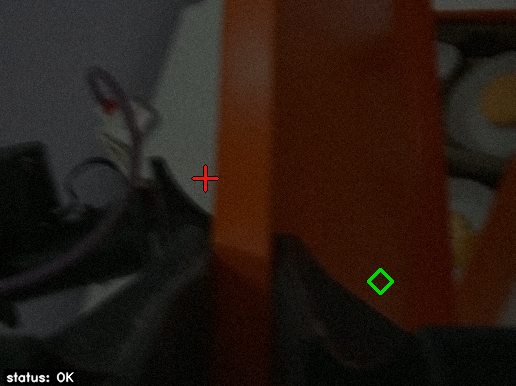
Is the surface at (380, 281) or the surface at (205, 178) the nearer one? The surface at (380, 281)
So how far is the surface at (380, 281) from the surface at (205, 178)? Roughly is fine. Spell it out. Forty-seven centimetres
